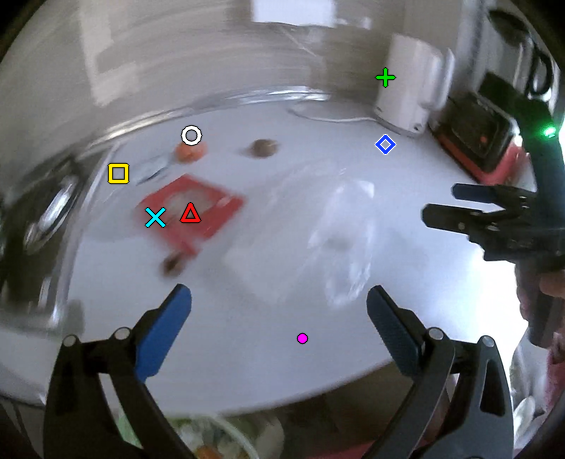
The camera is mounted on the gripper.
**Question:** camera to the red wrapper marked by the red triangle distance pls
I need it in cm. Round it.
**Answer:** approx. 24 cm

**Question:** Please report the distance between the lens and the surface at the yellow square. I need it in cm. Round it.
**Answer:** approx. 31 cm

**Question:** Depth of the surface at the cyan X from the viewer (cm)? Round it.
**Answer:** approx. 23 cm

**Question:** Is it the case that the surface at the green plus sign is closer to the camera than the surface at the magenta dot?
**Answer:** no

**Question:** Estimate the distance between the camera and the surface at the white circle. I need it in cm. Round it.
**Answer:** approx. 38 cm

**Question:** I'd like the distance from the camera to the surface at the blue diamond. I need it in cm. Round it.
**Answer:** approx. 38 cm

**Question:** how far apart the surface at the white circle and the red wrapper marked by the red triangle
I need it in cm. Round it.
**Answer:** approx. 23 cm

